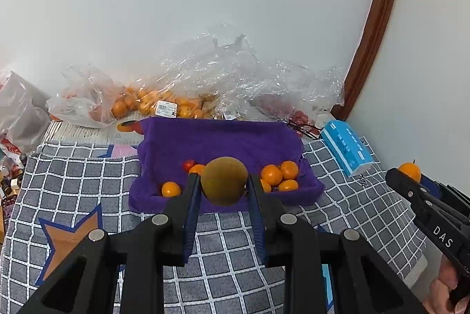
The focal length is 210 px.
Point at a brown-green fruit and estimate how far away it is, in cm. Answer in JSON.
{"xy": [223, 179], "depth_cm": 11.0}
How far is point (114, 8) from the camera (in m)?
0.411
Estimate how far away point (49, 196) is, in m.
0.276
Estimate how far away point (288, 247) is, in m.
0.064
